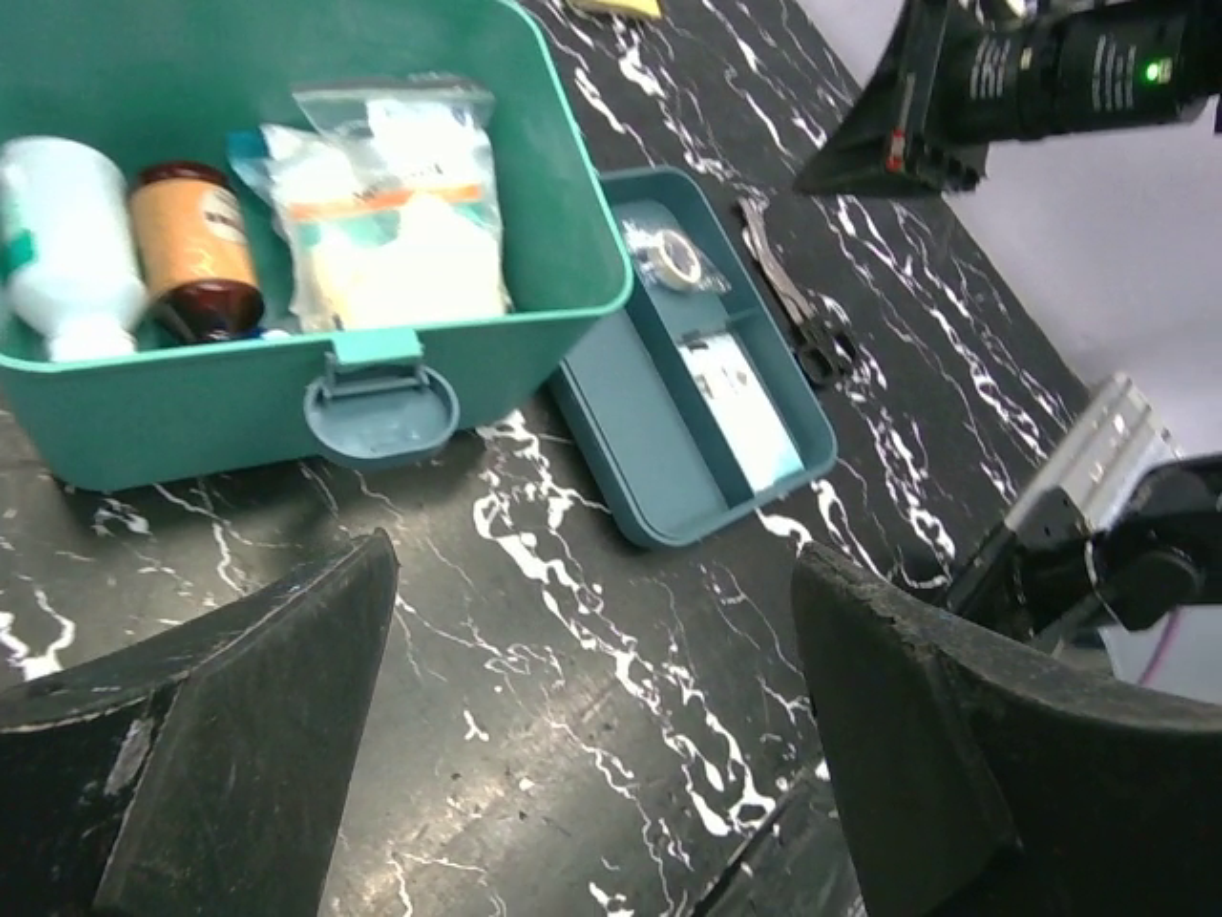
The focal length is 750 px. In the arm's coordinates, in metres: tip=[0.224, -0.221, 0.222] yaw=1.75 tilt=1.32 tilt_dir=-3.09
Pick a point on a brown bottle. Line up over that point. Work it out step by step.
Brown bottle: pixel (201, 281)
Going straight down, the gripper lands at: (375, 682)
Offset right in the image ≈ -0.097 m
Offset up in the image ≈ 0.145 m
Image right, in the arm's axes = (cos(yaw), sin(yaw)) = (cos(1.75), sin(1.75)) = (-0.178, 0.984)
Image up, in the arm's axes = (-sin(yaw), cos(yaw)) = (-0.984, -0.178)
Move = offset right × image right + offset up × image up = -0.097 × (-0.178, 0.984) + 0.145 × (-0.984, -0.178) = (-0.125, -0.121) m
Target = tip + move = (0.224, -0.221) + (-0.125, -0.121) = (0.099, -0.342) m
Distance to move = √((-0.125)² + (-0.121)²) = 0.174 m
Lined up already (within 0.02 m)? 0.174 ≥ 0.02, so no
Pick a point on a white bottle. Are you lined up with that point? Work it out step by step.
White bottle: pixel (73, 287)
Going straight down, the gripper lands at: (375, 682)
Offset right in the image ≈ -0.138 m
Offset up in the image ≈ 0.129 m
Image right, in the arm's axes = (cos(yaw), sin(yaw)) = (cos(1.75), sin(1.75)) = (-0.178, 0.984)
Image up, in the arm's axes = (-sin(yaw), cos(yaw)) = (-0.984, -0.178)
Move = offset right × image right + offset up × image up = -0.138 × (-0.178, 0.984) + 0.129 × (-0.984, -0.178) = (-0.102, -0.159) m
Target = tip + move = (0.224, -0.221) + (-0.102, -0.159) = (0.122, -0.380) m
Distance to move = √((-0.102)² + (-0.159)²) = 0.189 m
Lined up (within 0.02 m)? 0.189 ≥ 0.02, so no
